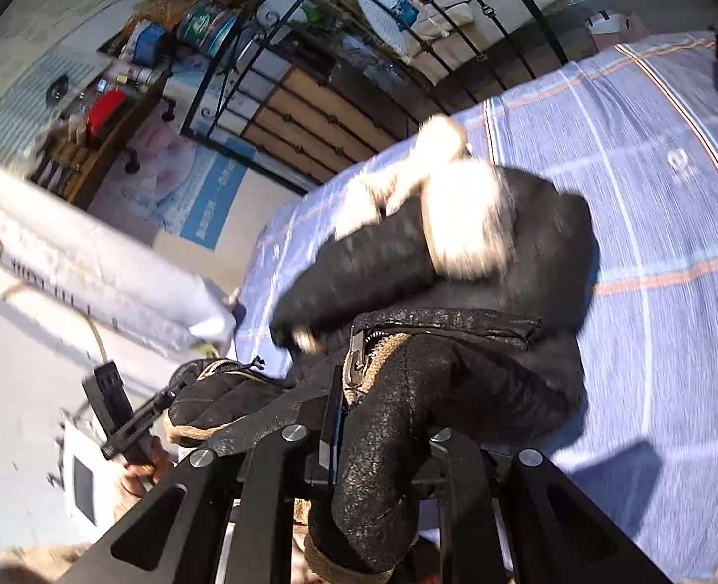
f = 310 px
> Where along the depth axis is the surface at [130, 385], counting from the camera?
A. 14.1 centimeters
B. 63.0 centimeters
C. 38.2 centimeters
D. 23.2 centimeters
B.
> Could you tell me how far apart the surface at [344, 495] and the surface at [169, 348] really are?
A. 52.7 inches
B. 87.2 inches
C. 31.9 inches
C.
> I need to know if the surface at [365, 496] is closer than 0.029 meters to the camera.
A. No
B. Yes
A.
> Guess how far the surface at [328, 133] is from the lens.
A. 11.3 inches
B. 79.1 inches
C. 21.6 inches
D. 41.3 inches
D.
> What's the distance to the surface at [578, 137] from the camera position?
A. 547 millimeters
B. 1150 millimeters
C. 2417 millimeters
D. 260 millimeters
D.
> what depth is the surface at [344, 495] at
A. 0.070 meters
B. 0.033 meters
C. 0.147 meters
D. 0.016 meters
A.
